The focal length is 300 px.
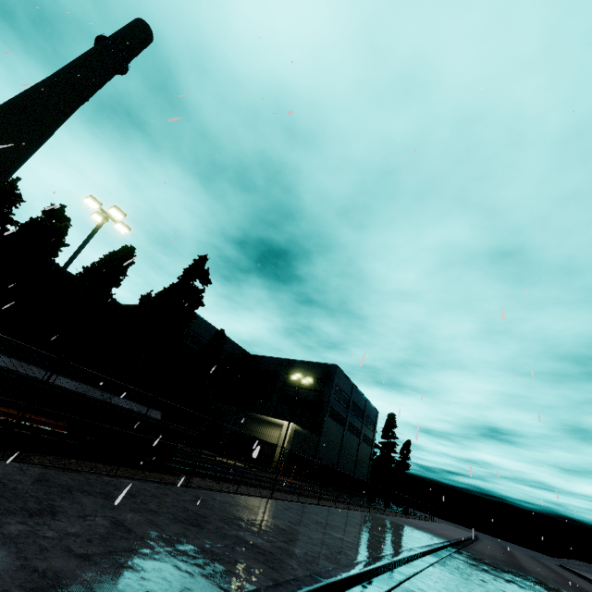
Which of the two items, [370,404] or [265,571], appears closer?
[265,571]

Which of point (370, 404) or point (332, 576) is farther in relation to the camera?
point (370, 404)

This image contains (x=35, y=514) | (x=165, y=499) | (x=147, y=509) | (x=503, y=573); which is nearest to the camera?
(x=35, y=514)

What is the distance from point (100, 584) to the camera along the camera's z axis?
2.88 meters

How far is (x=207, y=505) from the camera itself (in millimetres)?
7555

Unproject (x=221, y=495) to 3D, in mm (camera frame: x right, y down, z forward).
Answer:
(-2406, 6440, 9562)

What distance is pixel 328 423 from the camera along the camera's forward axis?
40.5 meters

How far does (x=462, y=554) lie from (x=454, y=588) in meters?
13.2

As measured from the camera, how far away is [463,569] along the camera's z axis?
1298 centimetres

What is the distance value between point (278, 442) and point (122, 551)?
3061 centimetres

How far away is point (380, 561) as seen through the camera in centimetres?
772

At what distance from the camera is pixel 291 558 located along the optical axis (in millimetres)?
5609

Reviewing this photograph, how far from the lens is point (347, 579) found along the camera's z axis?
18.2ft

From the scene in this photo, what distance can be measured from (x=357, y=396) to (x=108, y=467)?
153ft

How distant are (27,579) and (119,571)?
911mm

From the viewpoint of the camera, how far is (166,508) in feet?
20.0

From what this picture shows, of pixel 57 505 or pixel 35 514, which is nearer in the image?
pixel 35 514

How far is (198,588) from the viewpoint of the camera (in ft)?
11.1

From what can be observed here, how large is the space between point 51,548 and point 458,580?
13.0 meters

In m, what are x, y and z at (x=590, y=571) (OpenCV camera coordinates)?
(52.22, 48.78, 52.47)

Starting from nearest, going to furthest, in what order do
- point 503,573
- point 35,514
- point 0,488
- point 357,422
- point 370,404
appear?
point 35,514 < point 0,488 < point 503,573 < point 357,422 < point 370,404

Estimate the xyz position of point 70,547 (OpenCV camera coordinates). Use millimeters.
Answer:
(-2564, 2859, 3369)

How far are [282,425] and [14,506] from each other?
31132 mm
